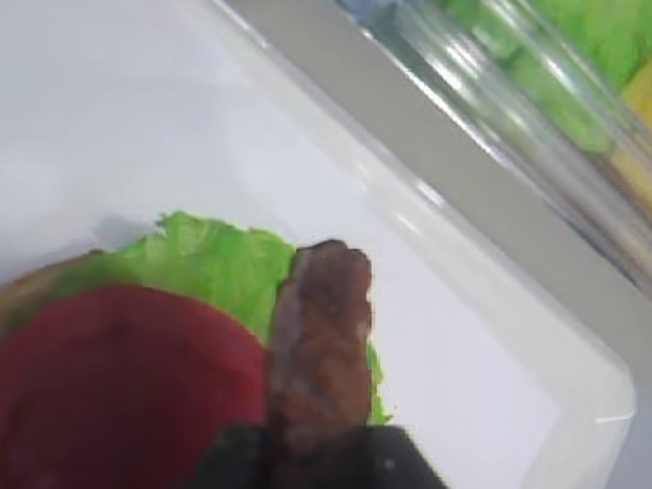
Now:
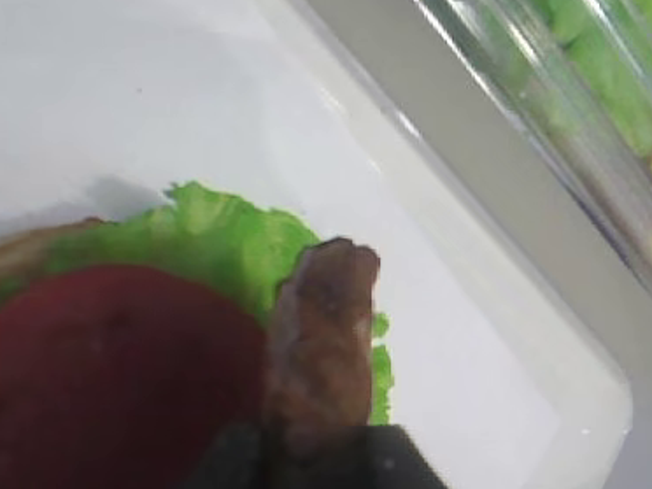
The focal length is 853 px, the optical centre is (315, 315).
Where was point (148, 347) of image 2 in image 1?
[147, 355]
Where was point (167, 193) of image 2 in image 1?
[157, 223]
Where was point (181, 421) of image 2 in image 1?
[181, 417]
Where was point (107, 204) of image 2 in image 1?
[109, 238]
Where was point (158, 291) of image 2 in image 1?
[153, 307]
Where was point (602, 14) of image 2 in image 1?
[525, 36]
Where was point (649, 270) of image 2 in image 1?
[622, 258]
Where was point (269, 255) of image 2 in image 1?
[252, 269]
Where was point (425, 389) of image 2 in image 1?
[421, 385]
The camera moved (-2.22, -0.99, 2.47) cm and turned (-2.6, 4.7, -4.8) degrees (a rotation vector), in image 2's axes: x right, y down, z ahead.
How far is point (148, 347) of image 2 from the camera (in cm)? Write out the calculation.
In image 1: (147, 355)
Lens distortion: small
With the camera's turn undone = (147, 355) rotated by (2.6, -4.7, 4.8) degrees = (72, 299)
Shift in x = 72 - 148 = -76 px
Pixels from centre = 72 - 315 = -243 px
Depth = (focal length * move right - pixels from centre * move ahead) / shift = (853 * (-2.22) - (-243) * 2.47) / (-76) = (-1893.66 - (-600.21)) / (-76) = -1293.45 / (-76) = 17.0 cm
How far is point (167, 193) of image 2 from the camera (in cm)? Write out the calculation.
In image 1: (157, 223)
Lens distortion: small
With the camera's turn undone = (157, 223) rotated by (2.6, -4.7, 4.8) degrees = (92, 165)
Shift in x = 92 - 167 = -75 px
Pixels from centre = 92 - 315 = -223 px
Depth = (focal length * move right - pixels from centre * move ahead) / shift = (853 * (-2.22) - (-223) * 2.47) / (-75) = (-1893.66 - (-550.81)) / (-75) = -1342.85 / (-75) = 17.9 cm
